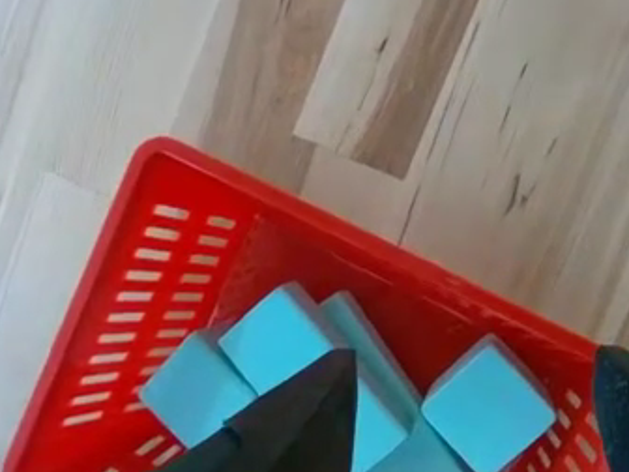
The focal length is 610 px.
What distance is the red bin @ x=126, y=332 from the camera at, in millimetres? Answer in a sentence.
In this image, the depth of the red bin @ x=126, y=332 is roughly 200 mm.
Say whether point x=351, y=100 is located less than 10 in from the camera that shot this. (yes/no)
Yes
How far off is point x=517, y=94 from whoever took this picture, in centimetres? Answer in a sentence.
Looking through the camera, point x=517, y=94 is about 20.0 cm away.
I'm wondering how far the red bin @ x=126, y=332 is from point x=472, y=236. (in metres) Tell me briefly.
Straight-line distance, point x=472, y=236 to the red bin @ x=126, y=332: 0.115 m.
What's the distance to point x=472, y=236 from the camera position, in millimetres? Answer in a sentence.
Point x=472, y=236 has a depth from the camera of 204 mm.
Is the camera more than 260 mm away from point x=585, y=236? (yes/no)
No
